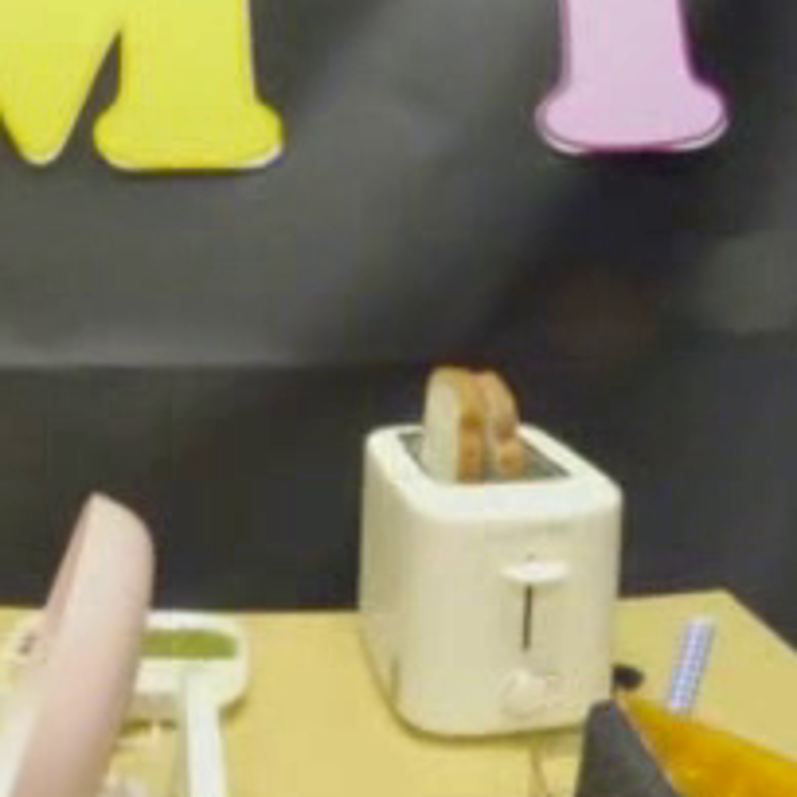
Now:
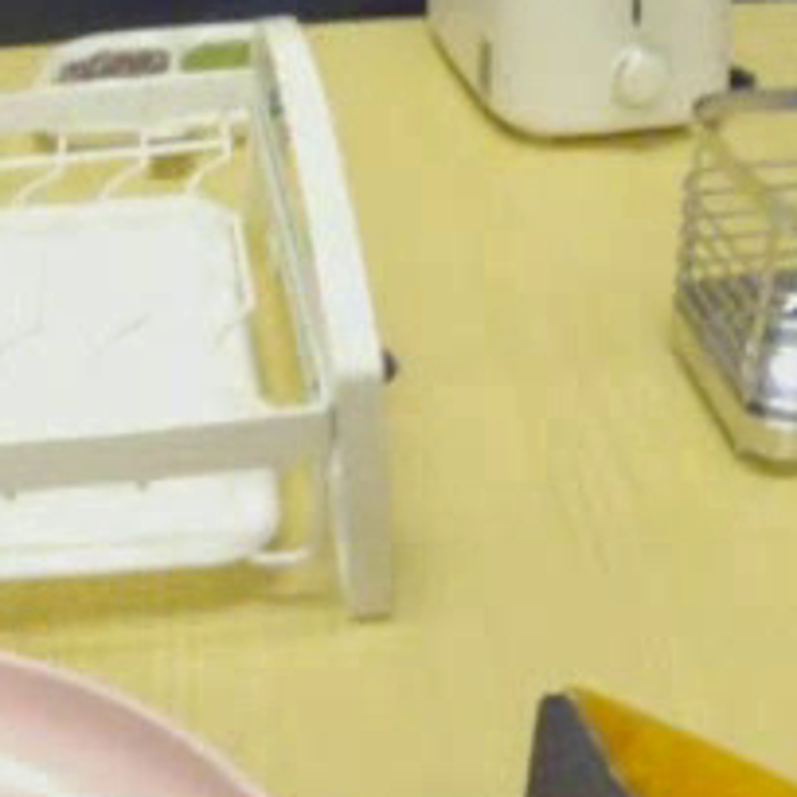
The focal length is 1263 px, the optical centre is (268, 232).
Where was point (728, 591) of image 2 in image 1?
out of view
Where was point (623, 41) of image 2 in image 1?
[512, 664]
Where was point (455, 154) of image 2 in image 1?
[362, 736]
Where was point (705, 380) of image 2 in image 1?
out of view
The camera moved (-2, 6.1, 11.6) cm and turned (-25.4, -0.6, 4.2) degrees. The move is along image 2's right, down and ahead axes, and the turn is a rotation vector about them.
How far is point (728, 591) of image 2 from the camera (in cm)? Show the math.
Same point in image 1: out of view, so can't triangulate
Depth ≈ 32.2 cm
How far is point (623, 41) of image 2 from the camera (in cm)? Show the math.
Same point in image 1: (512, 664)
Lens distortion: too large to triangulate
Depth ≈ 59.0 cm
